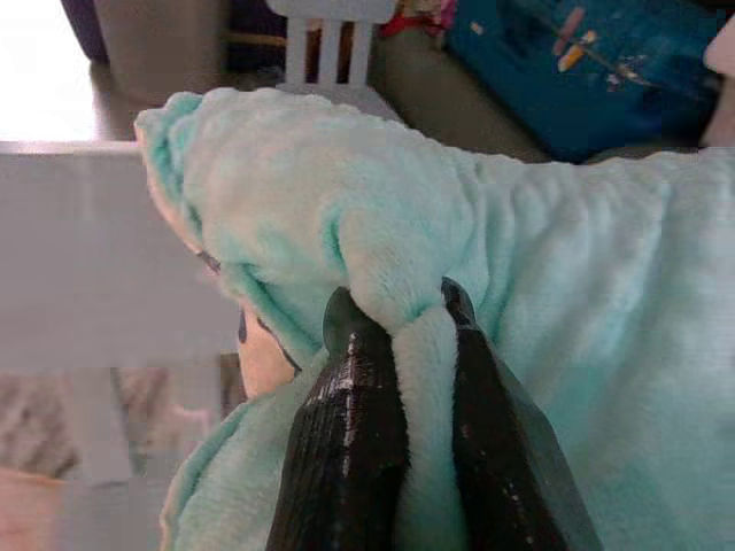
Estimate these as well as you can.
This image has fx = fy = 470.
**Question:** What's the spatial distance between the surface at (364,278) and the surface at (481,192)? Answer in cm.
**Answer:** ~7.4 centimetres

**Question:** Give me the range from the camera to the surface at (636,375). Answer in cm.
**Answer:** ~10.1 centimetres

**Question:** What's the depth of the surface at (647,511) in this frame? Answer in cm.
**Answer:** ~8.2 centimetres

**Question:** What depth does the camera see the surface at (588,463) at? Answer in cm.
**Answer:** ~9.0 centimetres

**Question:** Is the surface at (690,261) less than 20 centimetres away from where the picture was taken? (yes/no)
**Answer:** yes

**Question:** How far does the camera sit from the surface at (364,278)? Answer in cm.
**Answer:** ~7.5 centimetres

